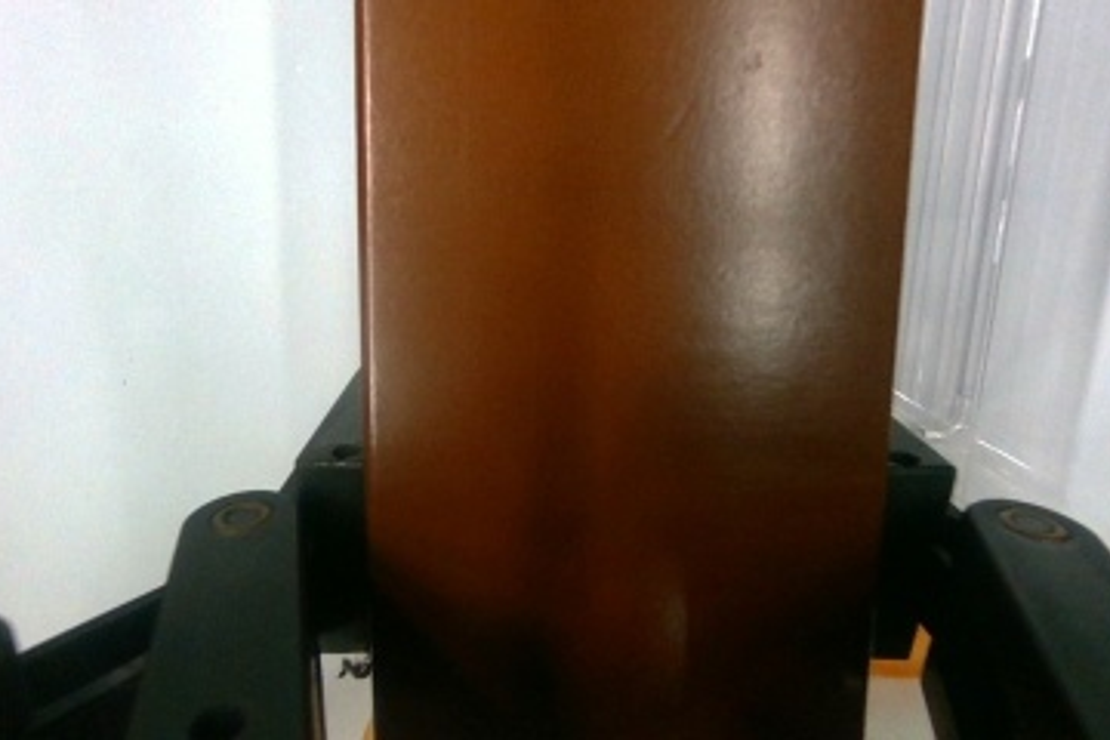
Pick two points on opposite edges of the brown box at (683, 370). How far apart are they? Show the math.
Physical size ≈ 5.3 cm
Endpoints: (371, 370), (892, 370)
Apparent size = 892 − 371 = 521 px
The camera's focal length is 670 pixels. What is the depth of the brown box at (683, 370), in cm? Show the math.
Depth = focal length × physical size ÷ apparent size = 670 × 5.3 ÷ 521 = 6.8 cm
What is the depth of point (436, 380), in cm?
6.9
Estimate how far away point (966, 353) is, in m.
0.200
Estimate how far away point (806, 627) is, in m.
0.073
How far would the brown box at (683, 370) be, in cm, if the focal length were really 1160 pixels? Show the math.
Depth = focal length × physical size ÷ apparent size = 1160 × 5.3 ÷ 521 = 11.8 cm
